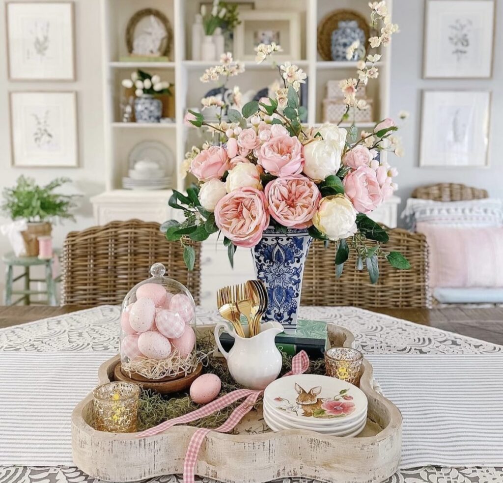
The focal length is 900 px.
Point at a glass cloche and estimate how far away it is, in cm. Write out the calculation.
Pixel: (158, 329)
Edge pixels: (156, 380), (159, 263)
Span in pixels = sqrt((159 - 156)**2 + (380 - 263)**2) = 117 px
Physical span ~ 24.6 cm
Depth = focal length * physical span / span in pixels = 900 * 24.6 / 117 = 189.2 cm
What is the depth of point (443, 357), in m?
2.20
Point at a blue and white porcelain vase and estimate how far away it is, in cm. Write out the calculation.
Pixel: (281, 271)
Edge pixels: (281, 233), (286, 328)
Span in pixels = sqrt((286 - 281)**2 + (328 - 233)**2) = 95 px
Physical span ~ 21.4 cm
Depth = focal length * physical span / span in pixels = 900 * 21.4 / 95 = 202.7 cm
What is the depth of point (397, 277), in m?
2.71
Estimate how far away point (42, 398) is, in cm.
196.8
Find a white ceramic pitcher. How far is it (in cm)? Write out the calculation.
Pixel: (252, 355)
Edge pixels: (223, 321), (271, 382)
Span in pixels = sqrt((271 - 223)**2 + (382 - 321)**2) = 78 px
Physical span ~ 16.1 cm
Depth = focal length * physical span / span in pixels = 900 * 16.1 / 78 = 185.8 cm
